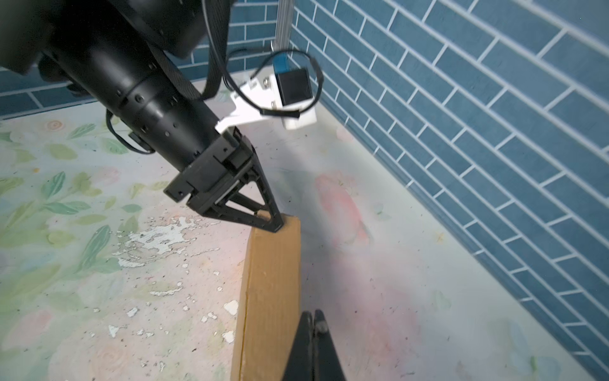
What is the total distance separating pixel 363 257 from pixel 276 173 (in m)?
0.243

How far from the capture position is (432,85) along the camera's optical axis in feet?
1.446

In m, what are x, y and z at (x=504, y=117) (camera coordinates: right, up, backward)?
(0.344, 0.135, -0.378)

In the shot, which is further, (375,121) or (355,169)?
(375,121)

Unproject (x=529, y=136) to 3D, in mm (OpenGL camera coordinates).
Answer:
(373, 102, -364)

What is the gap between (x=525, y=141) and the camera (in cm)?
37.1

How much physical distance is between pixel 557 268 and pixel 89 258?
80.1 centimetres

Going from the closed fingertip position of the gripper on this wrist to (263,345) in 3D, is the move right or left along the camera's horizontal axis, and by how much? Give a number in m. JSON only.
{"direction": "left", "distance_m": 0.038}

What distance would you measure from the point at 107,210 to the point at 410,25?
0.631m

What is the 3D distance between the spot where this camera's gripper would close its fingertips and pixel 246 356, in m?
0.111

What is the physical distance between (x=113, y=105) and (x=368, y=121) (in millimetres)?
549

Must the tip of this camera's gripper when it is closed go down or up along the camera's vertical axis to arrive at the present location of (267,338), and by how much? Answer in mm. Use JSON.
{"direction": "down", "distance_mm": 60}

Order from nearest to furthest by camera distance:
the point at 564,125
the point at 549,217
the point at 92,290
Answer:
the point at 92,290
the point at 564,125
the point at 549,217

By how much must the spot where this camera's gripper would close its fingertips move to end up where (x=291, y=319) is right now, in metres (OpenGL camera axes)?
(-0.016, -0.053, -0.103)

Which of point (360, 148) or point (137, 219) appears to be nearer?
point (137, 219)

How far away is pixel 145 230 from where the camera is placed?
34.3 cm

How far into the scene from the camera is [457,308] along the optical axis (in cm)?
41.7

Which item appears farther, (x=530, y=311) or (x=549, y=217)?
(x=530, y=311)

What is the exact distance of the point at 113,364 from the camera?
0.259 metres

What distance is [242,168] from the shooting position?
0.177 meters

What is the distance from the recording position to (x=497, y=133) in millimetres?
395

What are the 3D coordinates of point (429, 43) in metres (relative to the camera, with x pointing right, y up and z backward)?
(0.232, 0.283, -0.416)

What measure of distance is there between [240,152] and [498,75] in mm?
449

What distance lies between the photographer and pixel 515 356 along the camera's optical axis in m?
0.398

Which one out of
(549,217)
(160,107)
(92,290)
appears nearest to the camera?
(160,107)

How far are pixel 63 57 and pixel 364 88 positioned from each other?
0.549 meters

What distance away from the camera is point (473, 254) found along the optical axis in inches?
19.84
